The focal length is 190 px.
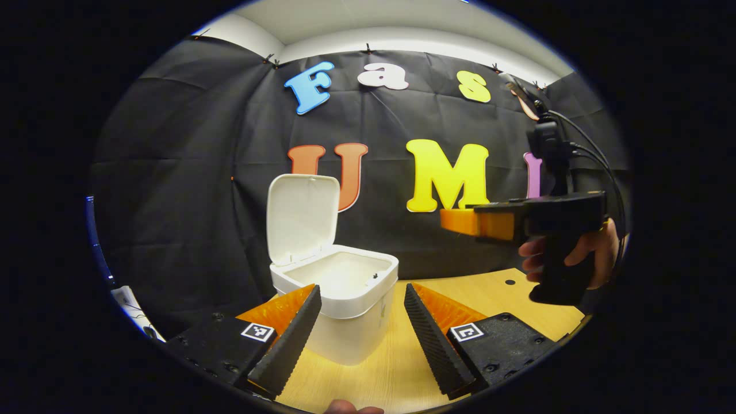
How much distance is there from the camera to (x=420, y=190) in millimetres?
617

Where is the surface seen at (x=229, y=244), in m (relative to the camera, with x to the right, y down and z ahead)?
(-0.584, 0.158, 0.604)

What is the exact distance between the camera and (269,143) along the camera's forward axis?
0.636m

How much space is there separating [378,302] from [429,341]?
0.209 m

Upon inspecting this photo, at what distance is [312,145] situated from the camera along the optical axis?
633 millimetres

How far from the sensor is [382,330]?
1.121ft

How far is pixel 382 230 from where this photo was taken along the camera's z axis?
64.9cm

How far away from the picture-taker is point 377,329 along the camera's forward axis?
11.85 inches

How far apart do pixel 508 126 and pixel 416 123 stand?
0.448 m

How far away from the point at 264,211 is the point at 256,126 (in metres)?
0.437

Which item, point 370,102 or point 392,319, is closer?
point 392,319

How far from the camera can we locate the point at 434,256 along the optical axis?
2.179 feet

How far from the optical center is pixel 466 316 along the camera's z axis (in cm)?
8.2

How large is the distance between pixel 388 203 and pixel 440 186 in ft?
0.651

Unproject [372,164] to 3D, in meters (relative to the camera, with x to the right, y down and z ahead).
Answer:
(0.017, -0.190, 0.628)

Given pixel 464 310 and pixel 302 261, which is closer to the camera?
pixel 464 310
